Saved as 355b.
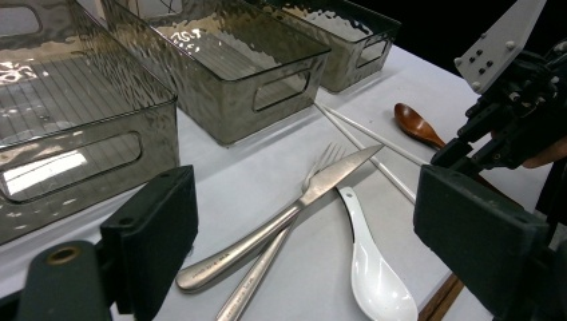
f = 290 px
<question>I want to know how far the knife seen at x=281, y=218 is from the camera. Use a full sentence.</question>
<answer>In camera coordinates, the knife seen at x=281, y=218 has a depth of 23.9 cm.</answer>
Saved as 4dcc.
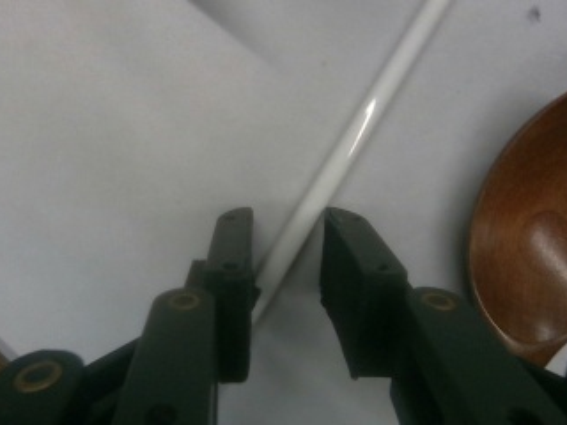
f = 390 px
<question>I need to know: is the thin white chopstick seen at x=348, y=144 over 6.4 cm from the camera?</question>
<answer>Yes.</answer>
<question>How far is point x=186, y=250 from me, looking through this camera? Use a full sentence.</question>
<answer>Point x=186, y=250 is at a depth of 11.0 cm.</answer>
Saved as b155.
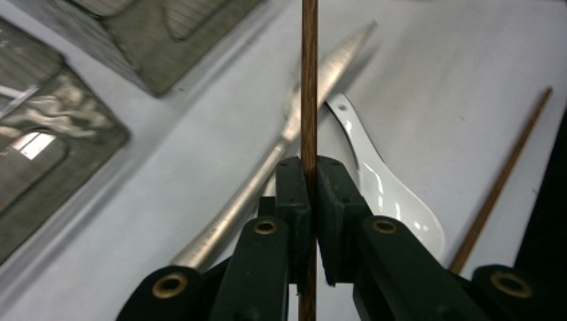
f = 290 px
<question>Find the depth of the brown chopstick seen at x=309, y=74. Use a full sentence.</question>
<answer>From the viewpoint of this photo, the brown chopstick seen at x=309, y=74 is 10.5 cm away.</answer>
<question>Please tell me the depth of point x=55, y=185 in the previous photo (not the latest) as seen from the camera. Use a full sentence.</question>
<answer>The distance between the camera and point x=55, y=185 in the previous photo (not the latest) comes out to 10.8 cm.</answer>
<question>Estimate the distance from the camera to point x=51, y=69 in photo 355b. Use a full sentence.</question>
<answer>Relative to the camera, point x=51, y=69 in photo 355b sits at a depth of 33.9 cm.</answer>
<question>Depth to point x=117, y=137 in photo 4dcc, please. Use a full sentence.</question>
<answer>Measured from the camera, point x=117, y=137 in photo 4dcc is 10.7 cm away.</answer>
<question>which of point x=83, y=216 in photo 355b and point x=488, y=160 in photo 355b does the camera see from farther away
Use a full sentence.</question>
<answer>Of the pair point x=83, y=216 in photo 355b and point x=488, y=160 in photo 355b, the one farther out is point x=488, y=160 in photo 355b.</answer>
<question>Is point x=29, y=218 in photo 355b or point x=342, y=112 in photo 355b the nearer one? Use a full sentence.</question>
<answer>Between point x=29, y=218 in photo 355b and point x=342, y=112 in photo 355b, the one closer to the camera is point x=29, y=218 in photo 355b.</answer>
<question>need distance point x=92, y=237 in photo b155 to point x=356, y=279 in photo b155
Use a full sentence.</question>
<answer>The 3D distance between point x=92, y=237 in photo b155 and point x=356, y=279 in photo b155 comes to 18.4 cm.</answer>
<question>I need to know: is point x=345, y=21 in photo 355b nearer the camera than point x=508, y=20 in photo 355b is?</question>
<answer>No.</answer>
